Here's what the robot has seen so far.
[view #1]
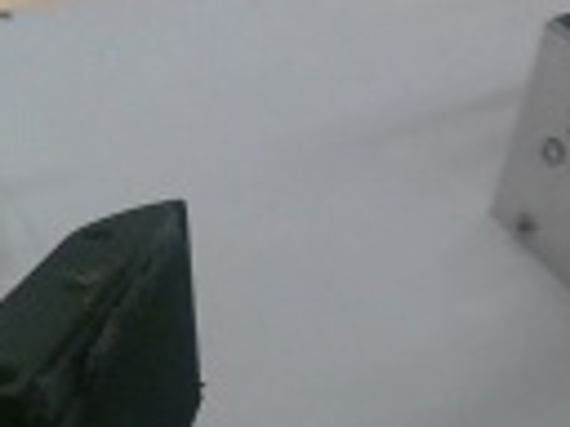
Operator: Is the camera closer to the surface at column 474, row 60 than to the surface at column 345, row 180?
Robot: nope
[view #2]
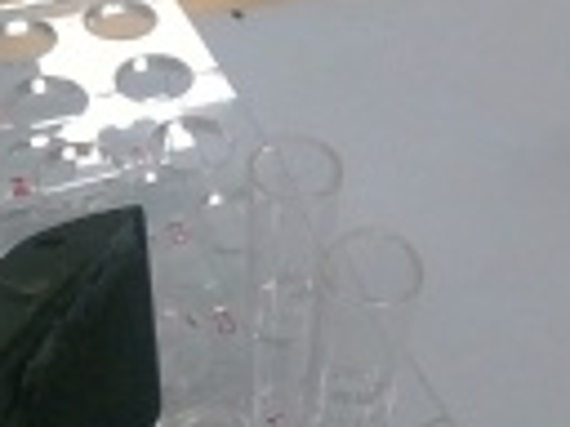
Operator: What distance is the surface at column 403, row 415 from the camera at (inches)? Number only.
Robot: 6.4
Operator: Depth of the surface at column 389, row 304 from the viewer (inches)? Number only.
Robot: 5.5
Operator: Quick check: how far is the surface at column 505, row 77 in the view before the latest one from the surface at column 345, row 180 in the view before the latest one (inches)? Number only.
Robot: 3.7
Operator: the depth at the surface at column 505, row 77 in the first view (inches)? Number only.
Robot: 14.5
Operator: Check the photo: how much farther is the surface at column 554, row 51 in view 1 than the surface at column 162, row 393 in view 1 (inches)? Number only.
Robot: 6.9
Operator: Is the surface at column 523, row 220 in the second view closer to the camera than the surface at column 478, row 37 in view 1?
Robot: yep
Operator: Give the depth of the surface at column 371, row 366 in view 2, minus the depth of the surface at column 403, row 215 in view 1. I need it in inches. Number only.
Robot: -5.9
